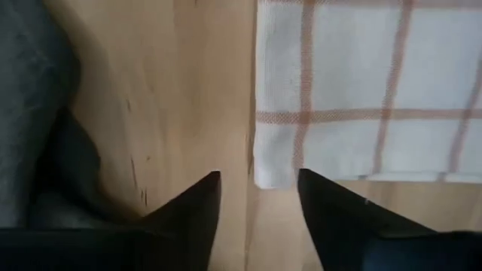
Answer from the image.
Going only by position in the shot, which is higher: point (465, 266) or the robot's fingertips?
The robot's fingertips.
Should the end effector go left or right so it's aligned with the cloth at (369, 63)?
Right.
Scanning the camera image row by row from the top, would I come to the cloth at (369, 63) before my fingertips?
Yes.
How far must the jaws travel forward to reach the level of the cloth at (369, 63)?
About 53 mm.
